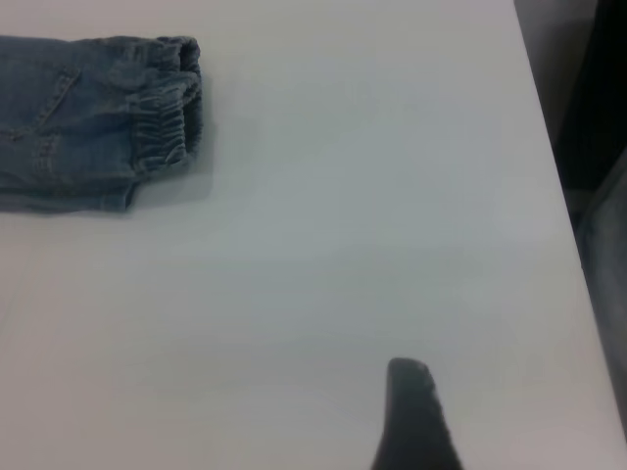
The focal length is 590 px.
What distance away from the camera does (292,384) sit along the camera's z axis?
41.2cm

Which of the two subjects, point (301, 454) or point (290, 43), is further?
point (290, 43)

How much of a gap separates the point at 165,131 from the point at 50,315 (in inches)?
6.39

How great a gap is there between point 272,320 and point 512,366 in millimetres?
170

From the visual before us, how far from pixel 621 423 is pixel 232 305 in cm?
27.1

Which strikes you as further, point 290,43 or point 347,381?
point 290,43

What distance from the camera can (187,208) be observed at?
1.608 ft

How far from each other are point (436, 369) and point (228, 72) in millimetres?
332

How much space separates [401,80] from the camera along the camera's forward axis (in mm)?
544

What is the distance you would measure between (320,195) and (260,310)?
11.2cm

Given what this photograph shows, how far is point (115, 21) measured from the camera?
1.949ft

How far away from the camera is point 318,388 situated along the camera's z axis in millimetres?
410

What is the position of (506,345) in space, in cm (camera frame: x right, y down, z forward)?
(13.8, 7.3, 41.7)

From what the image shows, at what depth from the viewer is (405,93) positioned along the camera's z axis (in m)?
0.537

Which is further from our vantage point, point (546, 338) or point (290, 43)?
point (290, 43)

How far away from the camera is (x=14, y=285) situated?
1.522 ft

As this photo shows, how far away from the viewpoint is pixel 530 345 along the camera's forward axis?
41.6 cm

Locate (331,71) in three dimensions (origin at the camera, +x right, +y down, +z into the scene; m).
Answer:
(0.022, -0.157, 0.555)

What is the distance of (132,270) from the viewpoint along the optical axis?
464 mm

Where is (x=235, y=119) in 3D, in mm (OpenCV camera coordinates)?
(-65, -108, 534)

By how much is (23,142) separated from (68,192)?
47mm
